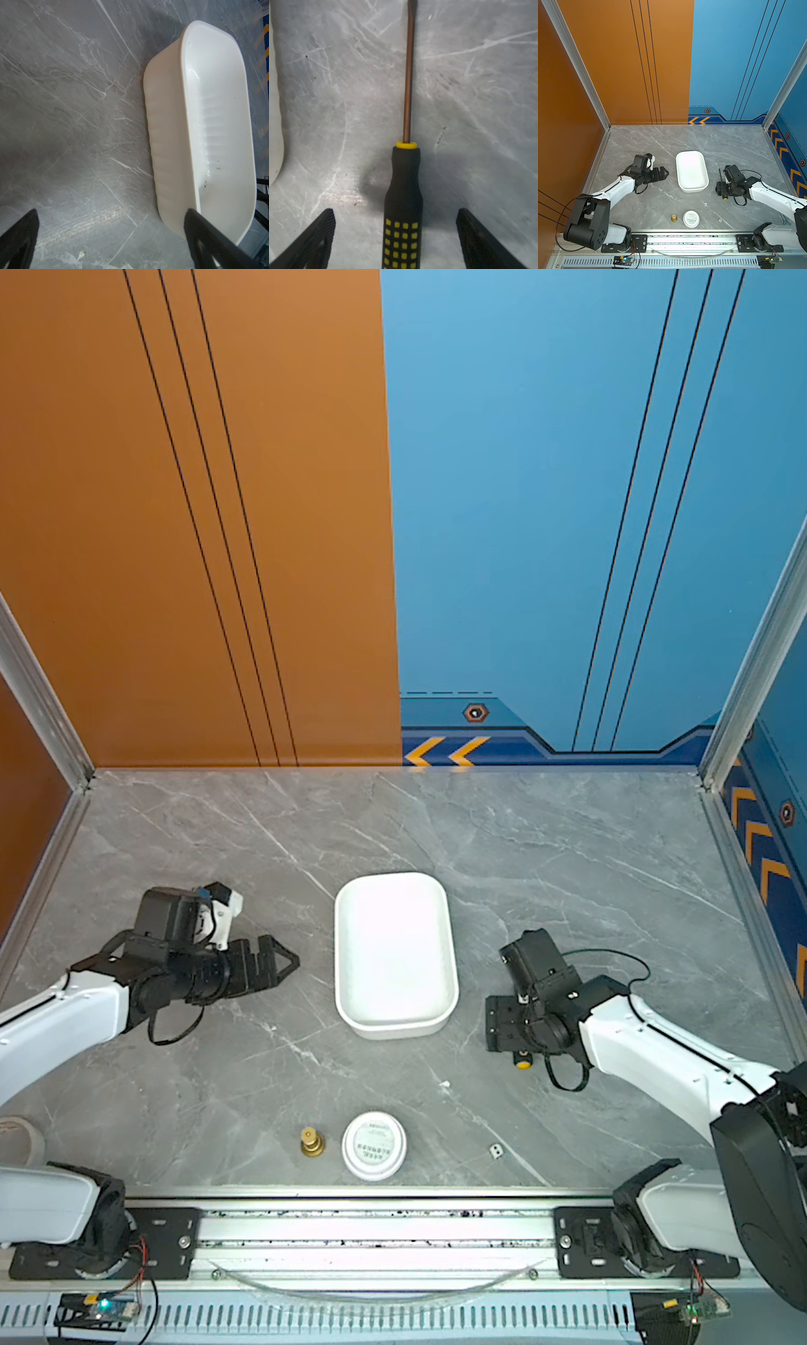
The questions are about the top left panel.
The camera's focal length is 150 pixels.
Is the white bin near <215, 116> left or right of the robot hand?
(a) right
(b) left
a

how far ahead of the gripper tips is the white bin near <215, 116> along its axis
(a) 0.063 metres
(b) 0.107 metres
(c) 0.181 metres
c

